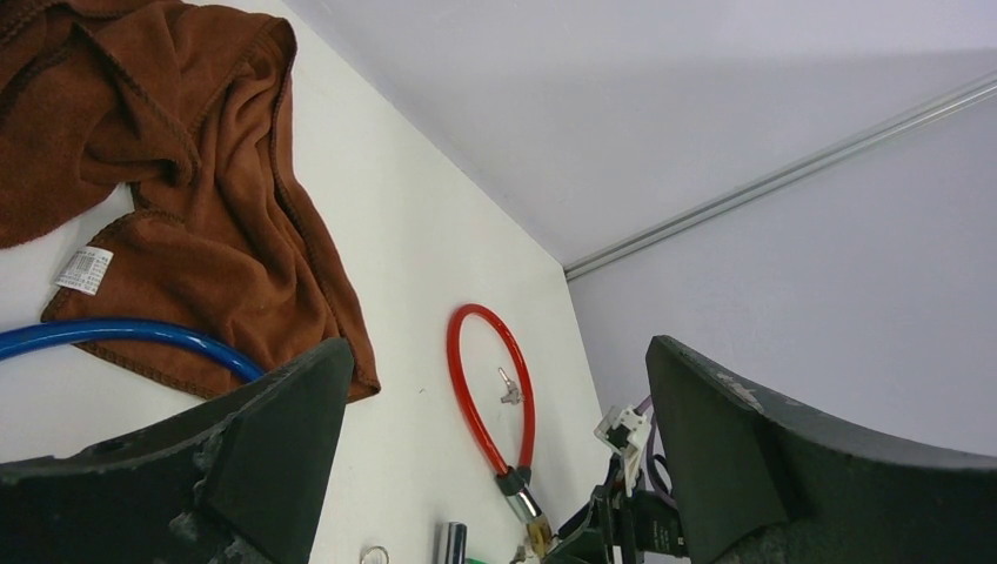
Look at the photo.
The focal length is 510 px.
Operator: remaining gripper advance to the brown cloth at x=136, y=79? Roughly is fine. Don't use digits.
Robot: eight inches
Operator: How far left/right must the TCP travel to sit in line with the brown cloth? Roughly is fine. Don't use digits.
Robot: left nine inches
